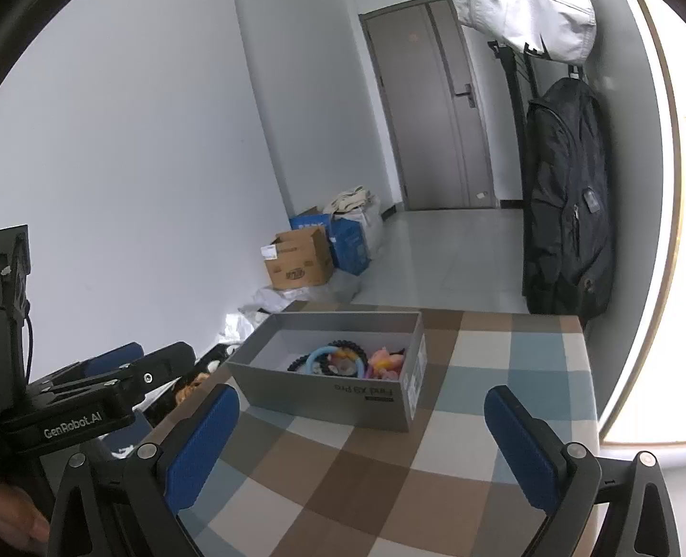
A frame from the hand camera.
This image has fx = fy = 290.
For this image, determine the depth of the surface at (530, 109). roughly 15.8 in
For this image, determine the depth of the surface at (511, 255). roughly 55.5 in
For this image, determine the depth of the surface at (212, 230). roughly 45.3 in
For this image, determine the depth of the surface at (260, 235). roughly 54.0 in
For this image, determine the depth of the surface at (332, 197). roughly 74.0 in
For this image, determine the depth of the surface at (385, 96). roughly 88.5 in
